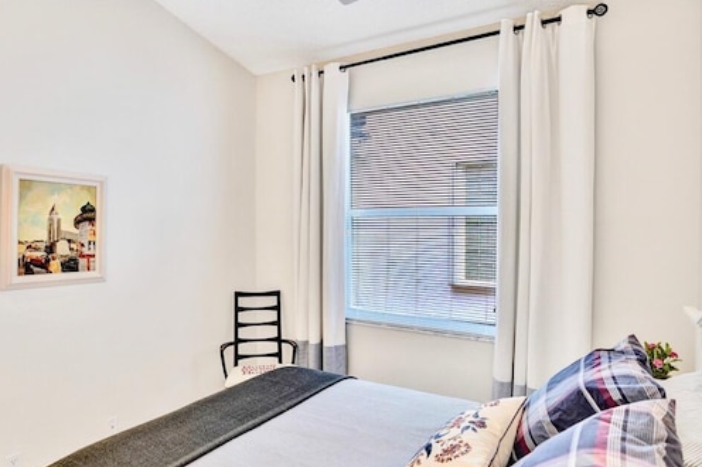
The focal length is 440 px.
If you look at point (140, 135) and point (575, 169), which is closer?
point (575, 169)

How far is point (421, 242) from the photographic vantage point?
309cm

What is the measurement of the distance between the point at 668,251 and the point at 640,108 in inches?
30.0

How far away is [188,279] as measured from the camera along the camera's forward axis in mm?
3200

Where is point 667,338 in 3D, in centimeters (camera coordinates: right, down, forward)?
(164, 55, 229)

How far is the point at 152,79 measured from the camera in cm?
291

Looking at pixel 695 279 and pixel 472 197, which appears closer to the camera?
pixel 695 279

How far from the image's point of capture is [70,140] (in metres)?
2.48

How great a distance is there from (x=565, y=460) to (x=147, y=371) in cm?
275

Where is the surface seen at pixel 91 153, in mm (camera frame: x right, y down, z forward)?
(-1513, -468, 2587)

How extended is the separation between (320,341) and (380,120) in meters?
1.69

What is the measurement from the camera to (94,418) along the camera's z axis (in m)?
2.63

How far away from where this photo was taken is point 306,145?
3295 millimetres

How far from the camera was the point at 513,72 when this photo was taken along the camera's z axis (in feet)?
8.30

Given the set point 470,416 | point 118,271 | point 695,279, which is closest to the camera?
point 470,416

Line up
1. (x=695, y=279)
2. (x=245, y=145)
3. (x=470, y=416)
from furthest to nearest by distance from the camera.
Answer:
(x=245, y=145), (x=695, y=279), (x=470, y=416)

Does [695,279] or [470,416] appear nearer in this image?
[470,416]

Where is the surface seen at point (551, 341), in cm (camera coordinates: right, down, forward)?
(111, 60, 244)

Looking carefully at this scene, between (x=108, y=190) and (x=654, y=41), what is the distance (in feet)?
10.4

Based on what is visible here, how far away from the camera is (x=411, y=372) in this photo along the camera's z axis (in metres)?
3.07

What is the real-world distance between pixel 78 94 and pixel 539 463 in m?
2.81

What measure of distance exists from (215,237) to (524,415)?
8.76 feet

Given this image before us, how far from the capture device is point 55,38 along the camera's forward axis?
2.40 meters
